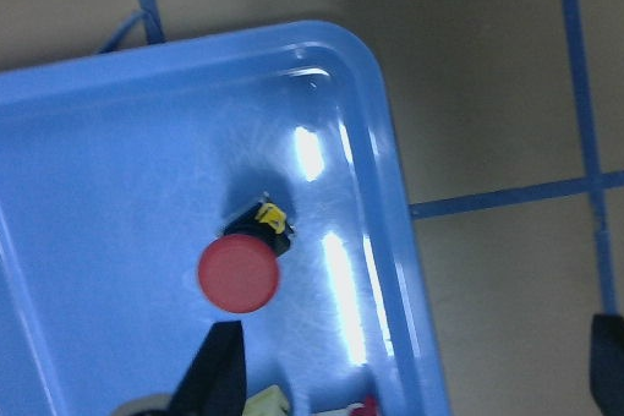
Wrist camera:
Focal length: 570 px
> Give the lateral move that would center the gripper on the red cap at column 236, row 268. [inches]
Estimate: 3.0 in to the left.
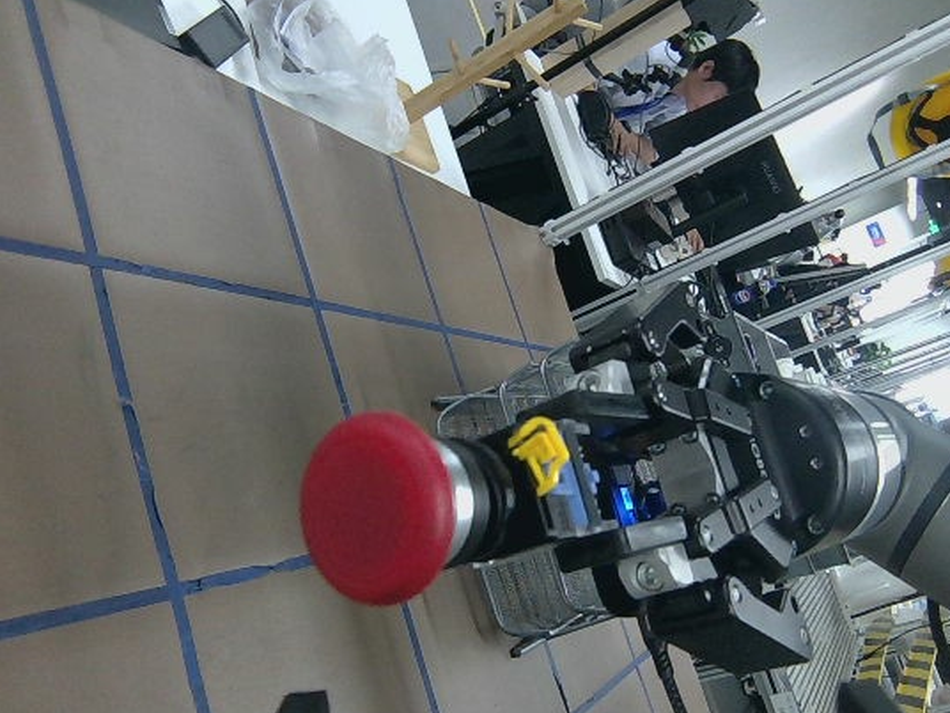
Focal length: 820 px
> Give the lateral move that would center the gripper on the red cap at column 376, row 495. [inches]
Estimate: 1.8 in to the left.
